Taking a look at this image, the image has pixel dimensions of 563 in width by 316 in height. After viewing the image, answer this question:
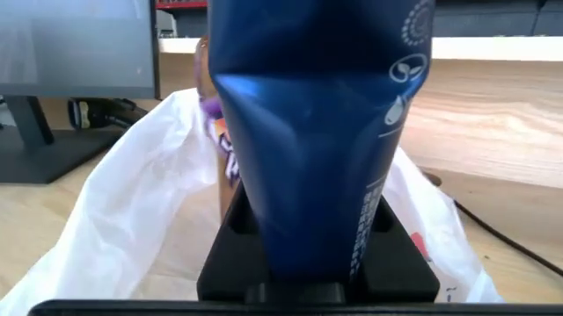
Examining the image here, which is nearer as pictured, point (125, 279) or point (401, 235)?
point (401, 235)

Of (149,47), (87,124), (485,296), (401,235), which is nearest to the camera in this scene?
(401,235)

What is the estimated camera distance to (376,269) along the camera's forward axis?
0.227 feet

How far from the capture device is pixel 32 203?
0.341m

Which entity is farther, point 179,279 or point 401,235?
point 179,279

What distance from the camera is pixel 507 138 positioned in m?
0.360

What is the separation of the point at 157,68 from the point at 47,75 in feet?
0.507

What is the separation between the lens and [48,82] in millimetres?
395

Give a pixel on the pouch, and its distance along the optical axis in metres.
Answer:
(325, 131), 0.046 metres

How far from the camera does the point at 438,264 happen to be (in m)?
0.182

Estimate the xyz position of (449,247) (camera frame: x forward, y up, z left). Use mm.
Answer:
(187, -61, -110)

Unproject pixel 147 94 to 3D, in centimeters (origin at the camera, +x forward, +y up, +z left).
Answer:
(38.6, 8.3, 18.1)

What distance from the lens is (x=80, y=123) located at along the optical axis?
551 millimetres

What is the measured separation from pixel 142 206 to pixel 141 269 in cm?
4.6

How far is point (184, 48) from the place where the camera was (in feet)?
1.217

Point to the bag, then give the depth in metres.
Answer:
[131,211], 0.205 metres

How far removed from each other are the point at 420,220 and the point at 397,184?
0.102ft

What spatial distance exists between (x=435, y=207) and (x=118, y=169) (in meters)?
0.224

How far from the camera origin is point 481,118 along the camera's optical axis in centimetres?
36.1
